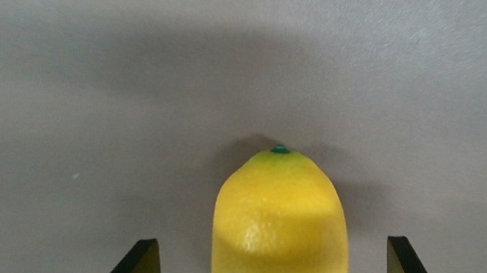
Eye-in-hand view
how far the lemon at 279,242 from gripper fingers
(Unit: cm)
1.9
